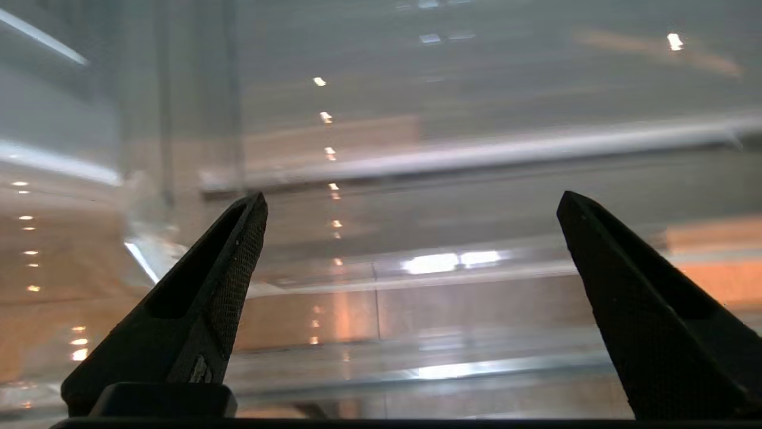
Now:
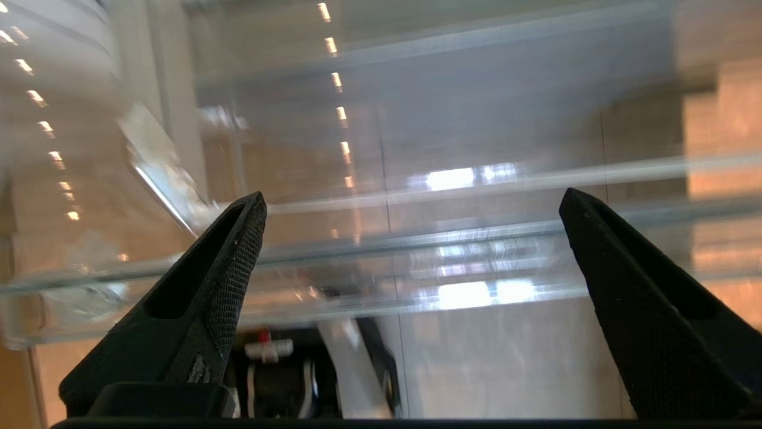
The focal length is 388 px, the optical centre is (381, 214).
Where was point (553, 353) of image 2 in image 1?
out of view
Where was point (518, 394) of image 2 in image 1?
out of view
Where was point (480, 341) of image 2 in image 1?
out of view
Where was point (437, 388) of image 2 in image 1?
out of view
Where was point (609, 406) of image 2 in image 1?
out of view
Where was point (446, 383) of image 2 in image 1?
out of view
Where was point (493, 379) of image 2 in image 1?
out of view
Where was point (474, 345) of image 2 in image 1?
out of view
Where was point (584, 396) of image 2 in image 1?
out of view
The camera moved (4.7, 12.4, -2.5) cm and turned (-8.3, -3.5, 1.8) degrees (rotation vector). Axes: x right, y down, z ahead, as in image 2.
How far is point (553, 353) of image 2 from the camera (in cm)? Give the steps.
Match in image 1: out of view, so can't triangulate
Depth by eye ≈ 110.2 cm
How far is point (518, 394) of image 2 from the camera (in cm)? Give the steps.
Match in image 1: out of view, so can't triangulate
Depth by eye ≈ 112.8 cm
